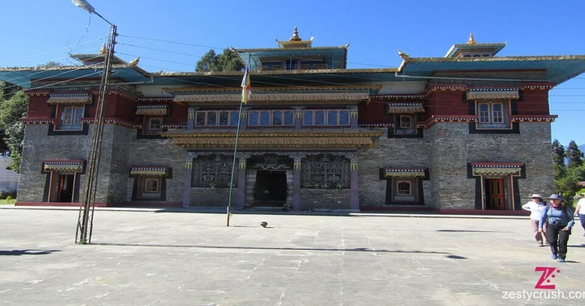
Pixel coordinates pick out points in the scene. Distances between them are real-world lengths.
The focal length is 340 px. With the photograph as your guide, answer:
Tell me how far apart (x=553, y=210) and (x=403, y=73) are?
1437 cm

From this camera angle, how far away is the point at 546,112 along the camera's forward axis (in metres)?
18.6

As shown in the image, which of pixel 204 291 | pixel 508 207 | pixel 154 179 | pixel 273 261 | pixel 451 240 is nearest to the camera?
pixel 204 291

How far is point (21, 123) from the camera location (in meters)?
29.9

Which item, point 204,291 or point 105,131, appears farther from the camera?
point 105,131

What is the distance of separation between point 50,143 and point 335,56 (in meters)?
19.6

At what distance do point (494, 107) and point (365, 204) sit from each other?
29.8ft

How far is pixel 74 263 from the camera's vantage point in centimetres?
616

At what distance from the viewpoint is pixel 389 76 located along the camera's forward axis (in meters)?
20.7

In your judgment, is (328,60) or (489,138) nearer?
(489,138)

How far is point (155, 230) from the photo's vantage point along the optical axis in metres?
10.8

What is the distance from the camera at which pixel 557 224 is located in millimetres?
6790

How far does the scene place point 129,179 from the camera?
876 inches

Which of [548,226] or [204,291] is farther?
[548,226]

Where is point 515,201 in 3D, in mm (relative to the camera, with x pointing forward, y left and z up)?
(18353, -11990, -2612)

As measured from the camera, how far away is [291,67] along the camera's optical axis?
2387 centimetres

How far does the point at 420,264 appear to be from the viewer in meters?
6.44

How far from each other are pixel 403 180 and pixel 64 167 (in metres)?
20.9

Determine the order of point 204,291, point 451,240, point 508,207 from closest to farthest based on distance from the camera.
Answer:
point 204,291 < point 451,240 < point 508,207

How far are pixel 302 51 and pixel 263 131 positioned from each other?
6.98 meters

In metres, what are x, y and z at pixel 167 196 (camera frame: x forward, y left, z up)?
(22.10, 8.21, -2.84)

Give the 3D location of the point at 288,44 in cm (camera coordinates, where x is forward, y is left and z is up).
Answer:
(2467, 32, 794)

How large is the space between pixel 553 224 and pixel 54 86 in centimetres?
2594
